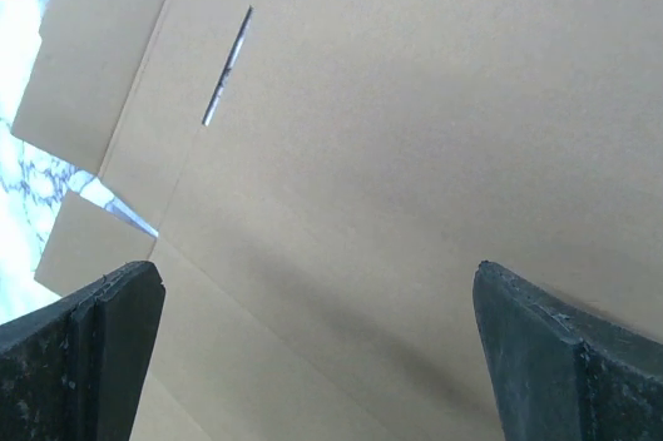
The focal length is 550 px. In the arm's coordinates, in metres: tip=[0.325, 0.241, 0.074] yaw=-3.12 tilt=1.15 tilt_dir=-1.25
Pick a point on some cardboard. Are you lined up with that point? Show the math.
Cardboard: at (543, 92)
Going straight down, the gripper lands at: (409, 281)
Offset right in the picture ≈ 0.051 m
Offset up in the picture ≈ 0.060 m
Picture right, in the arm's axes = (cos(yaw), sin(yaw)) = (cos(-3.12), sin(-3.12)) = (-1.000, -0.022)
Picture up, in the arm's axes = (-sin(yaw), cos(yaw)) = (0.022, -1.000)
Move = offset right · picture right + offset up · picture up = 0.051 · (-1.000, -0.022) + 0.060 · (0.022, -1.000) = (-0.050, -0.061) m
New position = tip + move = (0.325, 0.241) + (-0.050, -0.061) = (0.275, 0.180) m
Length of the move = √((-0.050)² + (-0.061)²) = 0.079 m
Lined up (within 0.02 m)? 0.079 ≥ 0.02, so no
